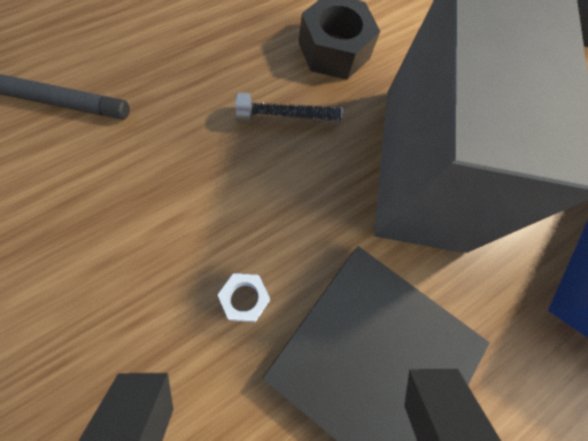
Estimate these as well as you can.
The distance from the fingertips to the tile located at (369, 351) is 5.8 cm.
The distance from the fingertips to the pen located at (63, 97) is 17.4 cm.
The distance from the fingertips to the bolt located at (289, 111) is 13.3 cm.
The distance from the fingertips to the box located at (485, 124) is 9.9 cm.
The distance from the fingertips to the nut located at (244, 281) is 5.9 cm.
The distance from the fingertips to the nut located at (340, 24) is 19.8 cm.
